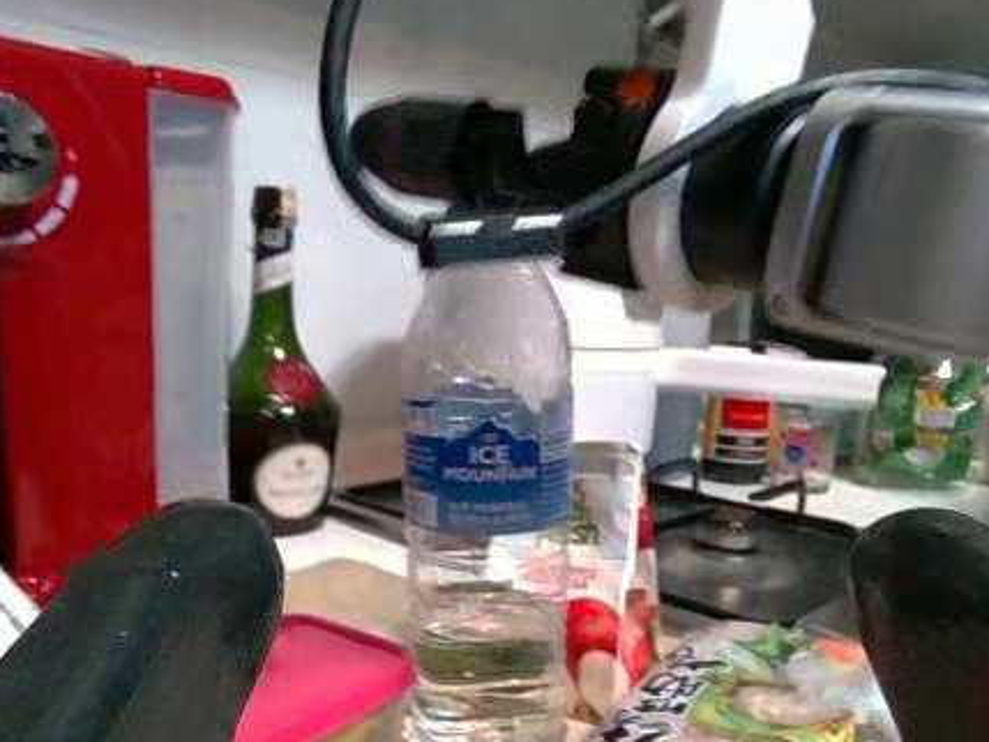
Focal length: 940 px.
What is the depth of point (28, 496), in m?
0.412
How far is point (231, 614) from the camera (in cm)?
8.2
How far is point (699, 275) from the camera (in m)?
0.242
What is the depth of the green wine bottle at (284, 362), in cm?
63.6
